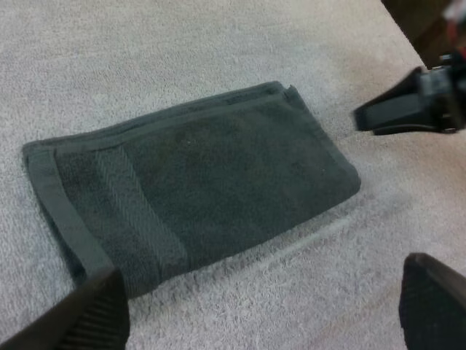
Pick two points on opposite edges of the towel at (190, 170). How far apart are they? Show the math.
Actual size ≈ 14.8 cm
Endpoints: (164, 109), (228, 257)
Size in pixels = sqrt((228 - 164)^2 + (257 - 109)^2) = 161 px
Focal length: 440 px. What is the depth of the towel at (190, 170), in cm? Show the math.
Distance = focal length * actual size / size in pixels = 440 * 14.8 / 161 = 40.4 cm
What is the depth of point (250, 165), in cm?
41.4
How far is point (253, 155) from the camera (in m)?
0.421
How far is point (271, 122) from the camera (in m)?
0.450
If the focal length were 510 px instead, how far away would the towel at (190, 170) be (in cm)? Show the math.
Distance = focal length * actual size / size in pixels = 510 * 14.8 / 161 = 46.9 cm
